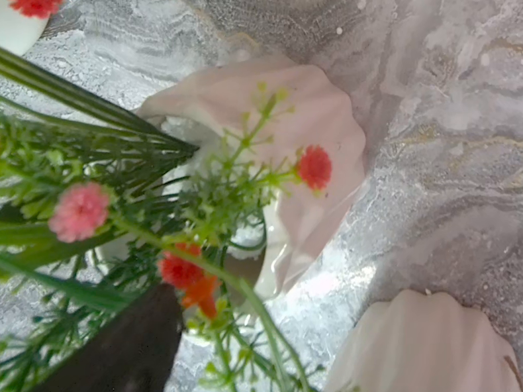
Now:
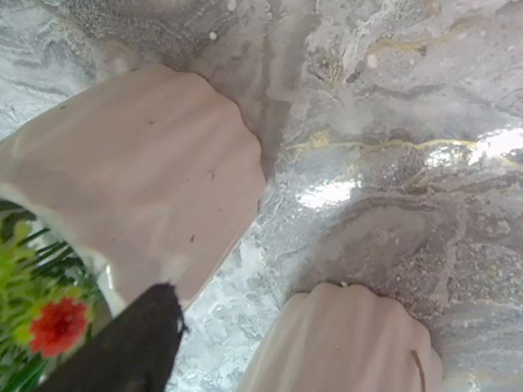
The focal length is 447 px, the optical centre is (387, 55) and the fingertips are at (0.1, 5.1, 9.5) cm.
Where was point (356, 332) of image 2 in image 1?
[451, 331]
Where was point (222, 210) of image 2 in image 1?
[328, 195]
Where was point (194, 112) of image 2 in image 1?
[322, 92]
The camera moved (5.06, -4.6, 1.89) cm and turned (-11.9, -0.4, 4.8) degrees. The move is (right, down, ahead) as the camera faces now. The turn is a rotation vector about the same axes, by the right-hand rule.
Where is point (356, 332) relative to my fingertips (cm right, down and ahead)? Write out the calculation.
In image 1: (451, 331)
Lens distortion: small
Without the rotation = (451, 331) rotated by (11.9, 0.4, -4.8) degrees = (465, 211)
Disparity in y = 211 - 332 = -121 px
Pixels from centre = 211 - 55 = 156 px
Depth = (focal length * move down - pixels from centre * move ahead) / disparity = (447 * (-4.6) - 156 * 1.89) / (-121) = (-2056.2 - 294.84) / (-121) = -2351.04 / (-121) = 19.4 cm
Right of the camera: about -1.4 cm
Down from the camera: about 11.2 cm
From the fingertips = (right, down, depth) - fingertips = (-1.4, 11.2, 19.4) - (0.1, 5.1, 9.5) = (-1.5, 6.1, 9.9) cm
Would closing now pinch that exact spot? no
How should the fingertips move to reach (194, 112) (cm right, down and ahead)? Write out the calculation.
In image 1: (322, 92)
Lens distortion: small
Without the rotation = (322, 92) rotated by (11.9, 0.4, -4.8) degrees = (324, 4)
Disparity in x = 324 - 194 = 130 px
Pixels from centre = 324 - 387 = -63 px
Depth = (focal length * move right - pixels from centre * move ahead) / disparity = (447 * 5.06 - (-63) * 1.89) / 130 = (2261.82 - (-119.07)) / 130 = 2380.89 / 130 = 18.3 cm
Right of the camera = (x - centre x) * depth / focal length = (194 - 387) * 18.3 / 447 = -7.9 cm
Down from the camera = (y - centre y) * depth / focal length = (112 - 55) * 18.3 / 447 = 2.3 cm
From the fingertips = (right, down, depth) - fingertips = (-7.9, 2.3, 18.3) - (0.1, 5.1, 9.5) = (-8.0, -2.8, 8.8) cm
Would closing now pinch that exact spot? no
